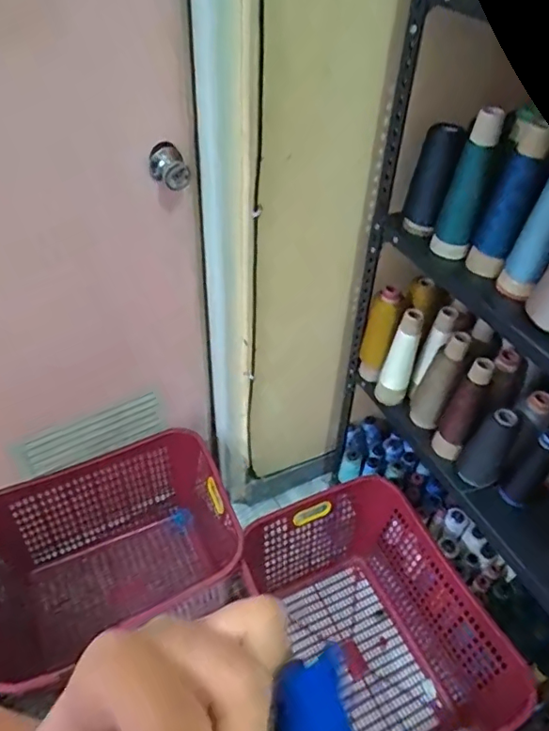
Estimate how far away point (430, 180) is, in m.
0.868
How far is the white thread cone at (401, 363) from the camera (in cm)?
106.8
